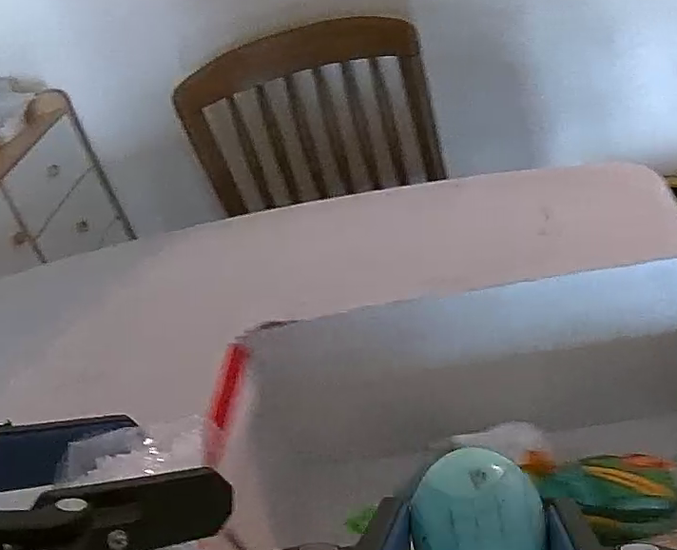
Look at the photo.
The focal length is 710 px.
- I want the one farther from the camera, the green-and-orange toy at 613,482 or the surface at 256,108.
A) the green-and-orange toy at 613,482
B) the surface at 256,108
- B
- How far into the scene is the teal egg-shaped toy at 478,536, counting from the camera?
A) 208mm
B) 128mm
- B
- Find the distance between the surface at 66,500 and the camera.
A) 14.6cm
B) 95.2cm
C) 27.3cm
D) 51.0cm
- A
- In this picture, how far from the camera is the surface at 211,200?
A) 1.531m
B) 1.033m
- A
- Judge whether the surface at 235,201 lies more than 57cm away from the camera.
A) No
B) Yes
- B
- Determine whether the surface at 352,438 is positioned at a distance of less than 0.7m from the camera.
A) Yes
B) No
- A
